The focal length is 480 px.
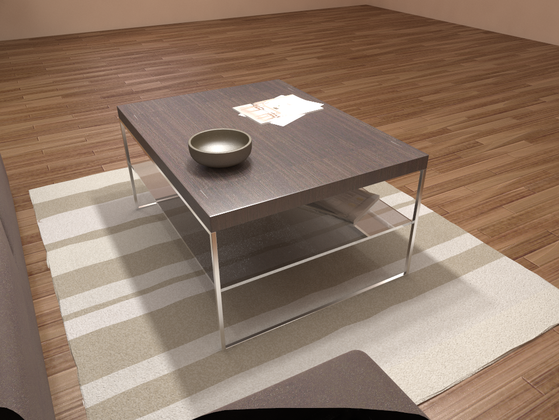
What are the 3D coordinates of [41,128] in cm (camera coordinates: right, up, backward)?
(-172, 59, -349)

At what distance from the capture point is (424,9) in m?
7.26

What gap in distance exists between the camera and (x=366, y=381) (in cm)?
93

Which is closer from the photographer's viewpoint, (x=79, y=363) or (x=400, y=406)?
(x=400, y=406)

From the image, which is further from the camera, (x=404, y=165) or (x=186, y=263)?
(x=186, y=263)

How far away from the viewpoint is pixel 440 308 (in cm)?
187

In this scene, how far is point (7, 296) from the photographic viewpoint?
1.14 m

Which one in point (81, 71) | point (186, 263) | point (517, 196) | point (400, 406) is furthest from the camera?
point (81, 71)

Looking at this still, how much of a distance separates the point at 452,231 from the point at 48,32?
591cm

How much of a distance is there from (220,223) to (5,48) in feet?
18.0

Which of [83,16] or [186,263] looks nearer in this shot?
[186,263]

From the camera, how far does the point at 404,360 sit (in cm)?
165

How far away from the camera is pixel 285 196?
4.94ft

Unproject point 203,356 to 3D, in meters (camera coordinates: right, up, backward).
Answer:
(-0.26, -0.50, -1.67)

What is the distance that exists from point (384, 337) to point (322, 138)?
783 millimetres

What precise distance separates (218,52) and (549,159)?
145 inches

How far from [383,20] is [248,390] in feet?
21.8

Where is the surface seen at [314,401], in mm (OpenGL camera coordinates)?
(64, -348, -881)

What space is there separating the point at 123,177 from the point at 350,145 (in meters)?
1.53

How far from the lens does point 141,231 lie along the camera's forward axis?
7.65 ft

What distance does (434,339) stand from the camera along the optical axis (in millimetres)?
1728

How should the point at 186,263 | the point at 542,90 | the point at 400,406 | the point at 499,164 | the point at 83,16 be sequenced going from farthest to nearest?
the point at 83,16
the point at 542,90
the point at 499,164
the point at 186,263
the point at 400,406

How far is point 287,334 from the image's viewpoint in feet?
5.75
